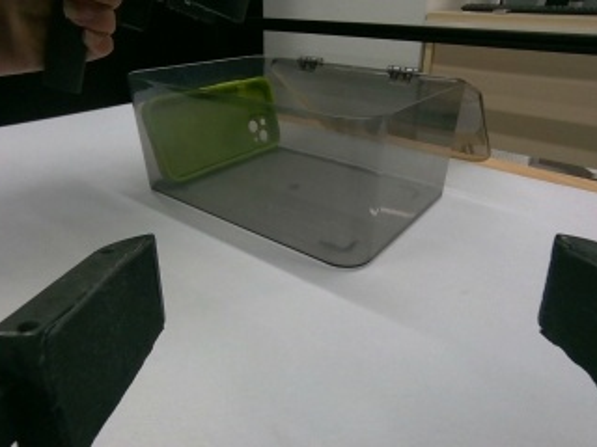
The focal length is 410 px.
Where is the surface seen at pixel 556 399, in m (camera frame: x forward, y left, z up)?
(0.172, -0.114, -0.078)

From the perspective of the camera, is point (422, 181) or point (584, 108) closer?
point (422, 181)

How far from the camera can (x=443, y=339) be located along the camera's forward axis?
0.673 feet

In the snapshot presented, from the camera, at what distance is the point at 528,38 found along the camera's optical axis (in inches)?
37.20

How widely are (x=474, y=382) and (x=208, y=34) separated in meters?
1.534

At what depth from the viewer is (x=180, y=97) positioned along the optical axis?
291 millimetres

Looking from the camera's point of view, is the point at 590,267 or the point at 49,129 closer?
the point at 590,267

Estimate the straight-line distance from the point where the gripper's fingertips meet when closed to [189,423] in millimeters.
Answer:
109

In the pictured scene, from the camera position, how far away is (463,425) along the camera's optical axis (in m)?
0.163

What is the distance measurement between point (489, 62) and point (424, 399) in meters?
1.395

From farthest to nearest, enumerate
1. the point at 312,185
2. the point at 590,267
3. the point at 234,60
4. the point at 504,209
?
the point at 234,60 > the point at 504,209 > the point at 312,185 > the point at 590,267

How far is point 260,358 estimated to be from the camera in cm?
19.6

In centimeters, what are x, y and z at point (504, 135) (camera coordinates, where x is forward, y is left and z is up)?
(136.5, -71.1, 30.5)

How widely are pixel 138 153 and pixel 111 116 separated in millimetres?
184

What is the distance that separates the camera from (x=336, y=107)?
1.332 feet

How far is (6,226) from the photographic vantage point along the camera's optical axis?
31.1 centimetres

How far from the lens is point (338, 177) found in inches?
9.17

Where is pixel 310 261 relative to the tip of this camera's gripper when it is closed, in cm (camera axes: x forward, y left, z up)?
(15.5, 0.5, -1.9)

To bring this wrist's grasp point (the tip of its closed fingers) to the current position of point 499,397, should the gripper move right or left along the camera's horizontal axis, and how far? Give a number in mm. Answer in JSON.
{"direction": "right", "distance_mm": 75}

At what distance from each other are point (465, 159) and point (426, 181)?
162mm

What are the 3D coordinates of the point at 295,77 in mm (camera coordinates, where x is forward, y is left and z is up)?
(421, 2, 152)

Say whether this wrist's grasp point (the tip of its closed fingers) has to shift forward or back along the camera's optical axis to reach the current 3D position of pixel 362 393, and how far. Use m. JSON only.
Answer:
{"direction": "forward", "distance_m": 0.065}

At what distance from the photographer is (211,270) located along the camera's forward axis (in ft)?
0.853

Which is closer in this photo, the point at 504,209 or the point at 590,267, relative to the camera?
the point at 590,267

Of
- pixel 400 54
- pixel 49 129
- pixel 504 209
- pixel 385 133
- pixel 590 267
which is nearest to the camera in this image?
pixel 590 267

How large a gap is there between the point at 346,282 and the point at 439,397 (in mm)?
90

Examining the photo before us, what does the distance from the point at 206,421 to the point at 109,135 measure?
1.458 feet
